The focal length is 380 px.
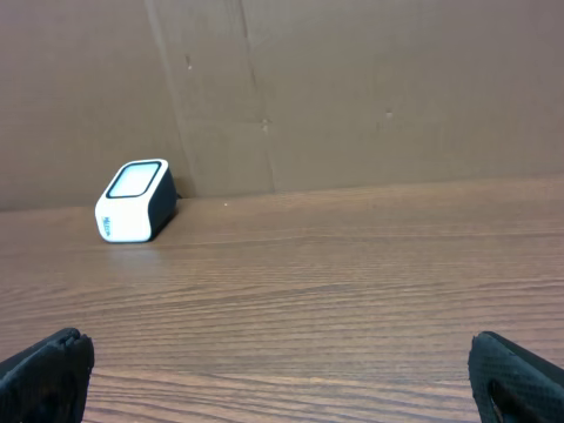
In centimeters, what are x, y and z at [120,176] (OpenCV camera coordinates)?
(-25.6, -5.5, 60.7)

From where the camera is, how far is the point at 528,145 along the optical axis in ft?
1.792

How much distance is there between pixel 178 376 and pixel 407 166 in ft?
1.459

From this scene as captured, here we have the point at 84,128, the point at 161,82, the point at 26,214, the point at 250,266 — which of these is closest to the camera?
the point at 250,266

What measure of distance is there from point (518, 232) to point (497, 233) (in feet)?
0.076

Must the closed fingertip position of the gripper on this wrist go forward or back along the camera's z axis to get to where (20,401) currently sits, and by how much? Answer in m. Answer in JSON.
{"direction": "back", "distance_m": 0.024}

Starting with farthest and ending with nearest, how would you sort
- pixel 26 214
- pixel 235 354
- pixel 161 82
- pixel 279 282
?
pixel 26 214
pixel 161 82
pixel 279 282
pixel 235 354

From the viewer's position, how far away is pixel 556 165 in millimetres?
550

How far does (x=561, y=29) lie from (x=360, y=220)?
352 mm

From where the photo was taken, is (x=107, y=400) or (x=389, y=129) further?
(x=389, y=129)

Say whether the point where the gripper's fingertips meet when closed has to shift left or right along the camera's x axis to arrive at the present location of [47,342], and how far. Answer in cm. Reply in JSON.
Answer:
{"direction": "left", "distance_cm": 5.0}

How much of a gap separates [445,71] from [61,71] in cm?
61.6

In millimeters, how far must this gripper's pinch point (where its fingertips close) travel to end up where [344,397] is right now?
222

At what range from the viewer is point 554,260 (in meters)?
0.383

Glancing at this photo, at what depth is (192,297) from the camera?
0.427 meters

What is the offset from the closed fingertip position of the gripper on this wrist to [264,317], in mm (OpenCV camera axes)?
(-18, 71, 283)

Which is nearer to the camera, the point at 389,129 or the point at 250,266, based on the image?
the point at 250,266

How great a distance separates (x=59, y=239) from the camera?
62.8 cm

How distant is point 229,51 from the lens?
1.871ft

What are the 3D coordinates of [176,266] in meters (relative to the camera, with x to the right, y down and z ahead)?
(-0.135, 0.070, 0.492)

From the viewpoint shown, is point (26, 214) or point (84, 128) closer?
point (84, 128)

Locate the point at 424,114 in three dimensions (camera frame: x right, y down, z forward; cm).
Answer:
(21.0, -14.3, 55.5)

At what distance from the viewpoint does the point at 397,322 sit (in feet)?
1.128

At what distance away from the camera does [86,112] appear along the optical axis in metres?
0.671

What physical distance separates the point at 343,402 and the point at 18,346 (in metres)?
0.344

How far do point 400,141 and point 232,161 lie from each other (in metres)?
0.276

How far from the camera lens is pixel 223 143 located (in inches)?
25.24
